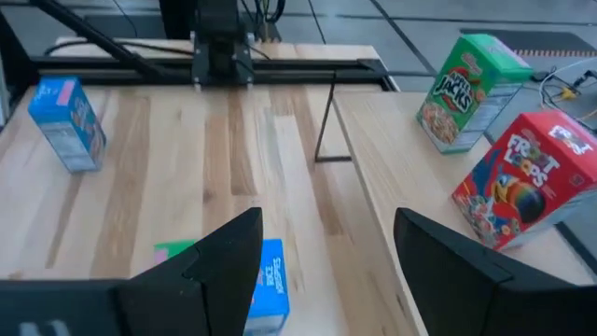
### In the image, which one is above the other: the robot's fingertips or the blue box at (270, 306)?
The robot's fingertips appear above the blue box at (270, 306) in the image.

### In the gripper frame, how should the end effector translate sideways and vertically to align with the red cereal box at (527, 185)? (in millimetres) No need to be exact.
Move the gripper 178 millimetres to the right and 43 millimetres down.

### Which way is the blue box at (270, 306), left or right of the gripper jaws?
Left.

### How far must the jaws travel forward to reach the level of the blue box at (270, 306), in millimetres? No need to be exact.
About 108 millimetres, forward only.

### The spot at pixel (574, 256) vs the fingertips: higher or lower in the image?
The spot at pixel (574, 256) is lower in the image.

